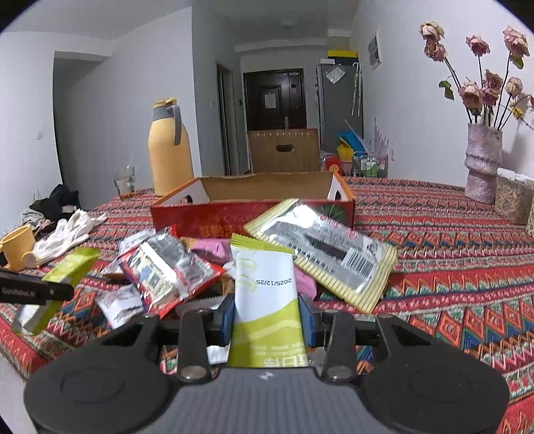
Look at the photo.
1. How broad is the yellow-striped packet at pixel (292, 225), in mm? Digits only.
67
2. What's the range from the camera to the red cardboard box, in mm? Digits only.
364
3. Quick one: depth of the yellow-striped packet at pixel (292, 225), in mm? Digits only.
292
